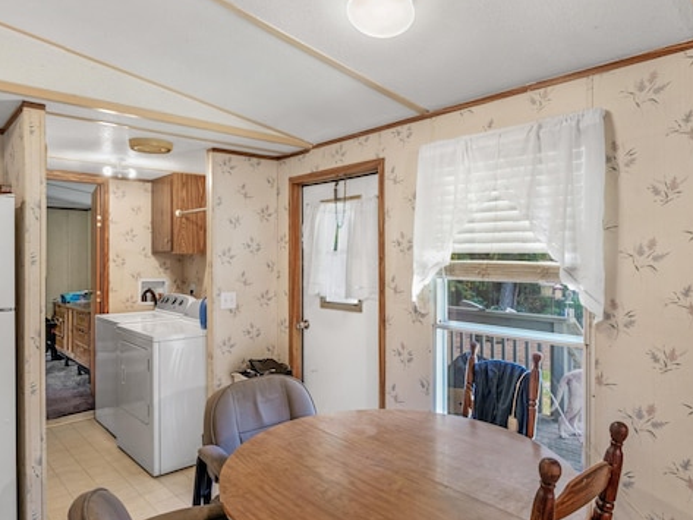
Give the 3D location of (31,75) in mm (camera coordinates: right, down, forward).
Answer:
(-1399, -825, 2230)

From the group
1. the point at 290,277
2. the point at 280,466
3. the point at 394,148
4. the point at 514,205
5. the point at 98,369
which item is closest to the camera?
the point at 280,466

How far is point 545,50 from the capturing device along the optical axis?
175 cm

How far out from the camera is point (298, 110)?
2636 millimetres

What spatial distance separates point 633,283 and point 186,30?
2.01 metres

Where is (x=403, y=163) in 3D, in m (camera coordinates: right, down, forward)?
(0.33, -0.55, 2.64)

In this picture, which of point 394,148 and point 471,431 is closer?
point 471,431

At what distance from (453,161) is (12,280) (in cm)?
217

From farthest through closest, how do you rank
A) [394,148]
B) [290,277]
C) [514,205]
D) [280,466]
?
[290,277] → [394,148] → [514,205] → [280,466]

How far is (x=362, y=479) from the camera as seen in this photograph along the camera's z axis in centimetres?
143

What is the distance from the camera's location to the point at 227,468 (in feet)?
5.10

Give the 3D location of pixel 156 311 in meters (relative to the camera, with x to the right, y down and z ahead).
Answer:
(-1.74, 0.48, 4.48)

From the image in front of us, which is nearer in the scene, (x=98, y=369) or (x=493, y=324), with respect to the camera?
(x=493, y=324)

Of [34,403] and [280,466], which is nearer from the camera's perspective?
[280,466]

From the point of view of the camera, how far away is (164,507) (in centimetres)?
279

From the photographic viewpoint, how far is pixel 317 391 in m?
3.34

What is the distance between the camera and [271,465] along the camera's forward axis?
156cm

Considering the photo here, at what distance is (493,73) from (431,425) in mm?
1510

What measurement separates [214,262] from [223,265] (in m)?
0.07

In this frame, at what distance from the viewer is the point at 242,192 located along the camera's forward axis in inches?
136

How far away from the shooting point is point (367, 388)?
2.96 metres

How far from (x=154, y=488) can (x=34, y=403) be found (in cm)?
100

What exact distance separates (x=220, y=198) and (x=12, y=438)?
70.0 inches
